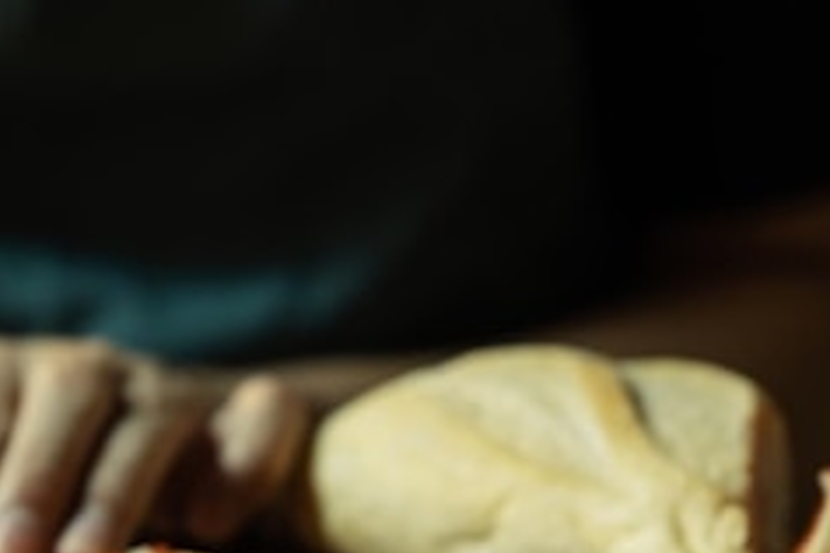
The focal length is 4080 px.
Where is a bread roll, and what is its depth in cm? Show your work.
Pixel: (565, 495)
Edges: (313, 456), (782, 530)
Size in the image = √((782 − 313)² + (530 − 456)²) = 475 px
Real size ≈ 12.9 cm
Distance from the camera = focal length × real size / size in the image = 4080 × 12.9 / 475 = 110.8 cm
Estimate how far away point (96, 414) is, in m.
1.176
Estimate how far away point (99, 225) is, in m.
1.388
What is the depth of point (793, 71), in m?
1.437
